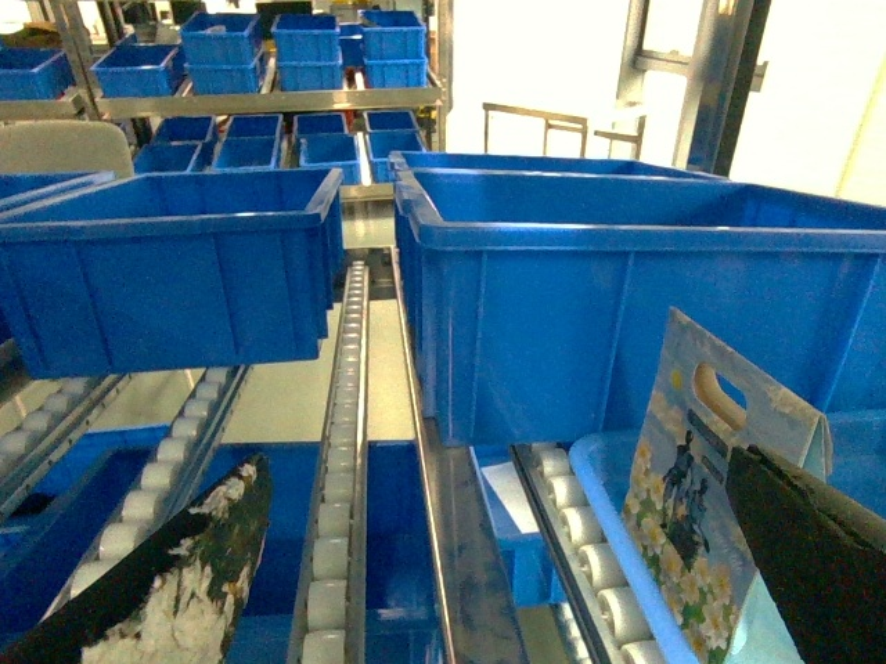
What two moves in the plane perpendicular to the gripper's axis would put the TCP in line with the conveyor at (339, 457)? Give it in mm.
106 mm to the left, 244 mm down
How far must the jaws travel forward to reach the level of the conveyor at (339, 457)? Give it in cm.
27.7 cm
